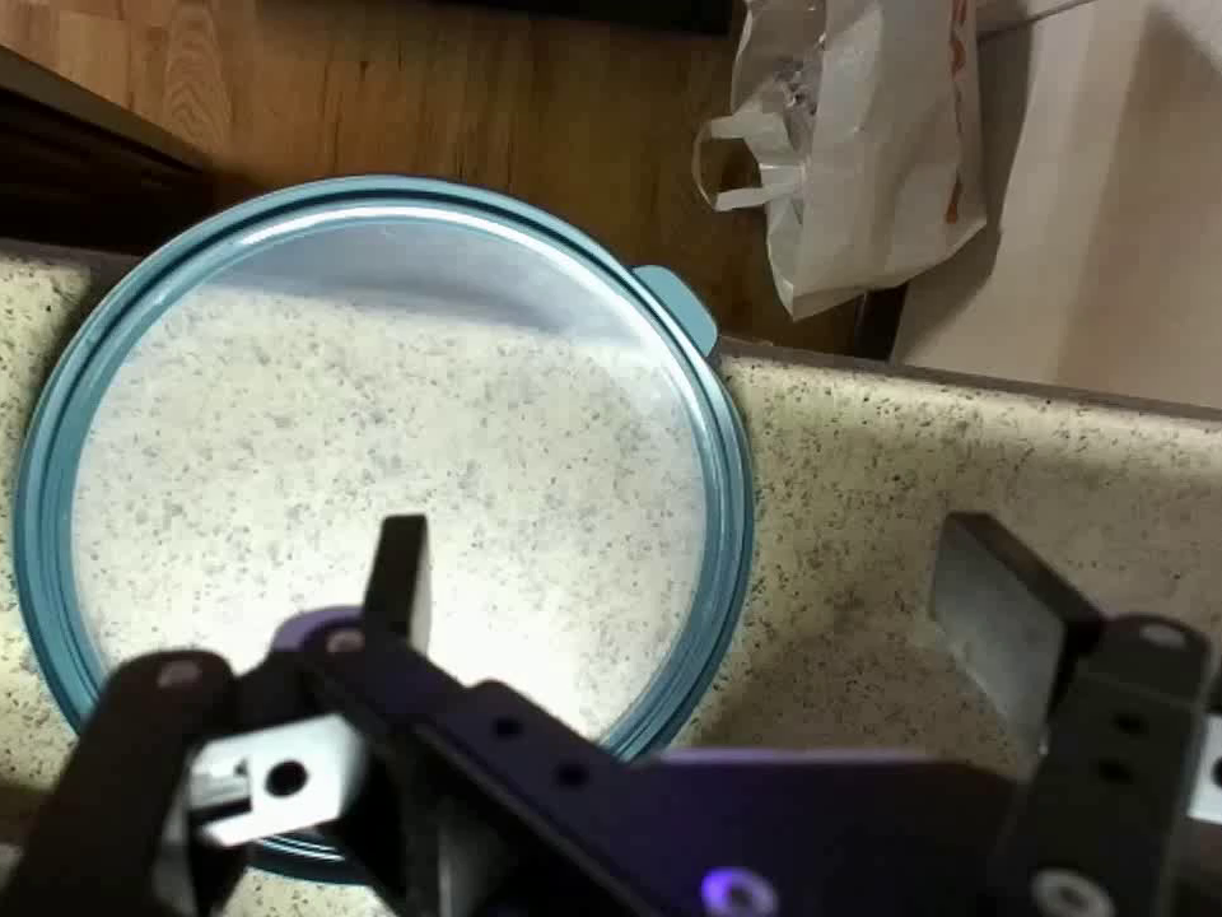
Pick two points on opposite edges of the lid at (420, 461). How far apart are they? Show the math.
True span ≈ 28.9 cm
Endpoints: (29, 437), (748, 482)
Span in pixels = sqrt((748 - 29)^2 + (482 - 437)^2) = 720 px
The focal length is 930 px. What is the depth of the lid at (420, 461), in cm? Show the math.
Distance = focal length * true span / span in pixels = 930 * 28.9 / 720 = 37.3 cm
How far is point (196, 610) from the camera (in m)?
0.391
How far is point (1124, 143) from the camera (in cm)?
86.6
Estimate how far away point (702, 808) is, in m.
0.081
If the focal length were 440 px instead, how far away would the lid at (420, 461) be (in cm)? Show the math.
Distance = focal length * true span / span in pixels = 440 * 28.9 / 720 = 17.7 cm
